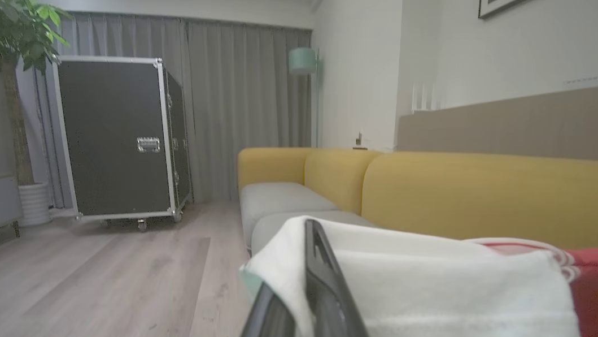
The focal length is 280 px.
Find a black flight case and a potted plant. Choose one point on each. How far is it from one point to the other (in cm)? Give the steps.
Black flight case: pixel (116, 138), depth ≈ 198.0 cm
Potted plant: pixel (8, 30), depth ≈ 189.2 cm
Difference across the image ≈ 116.1 cm
Depth difference = 198.0 − 189.2 = 8.8 cm
Straight-line distance = √(difference across the image² + depth difference²) = √(116.1² + 8.8²) = 116.4 cm
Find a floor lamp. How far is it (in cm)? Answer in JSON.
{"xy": [301, 61], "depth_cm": 274.6}
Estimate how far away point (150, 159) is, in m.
2.071
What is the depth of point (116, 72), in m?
1.898
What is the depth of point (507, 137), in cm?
102.8
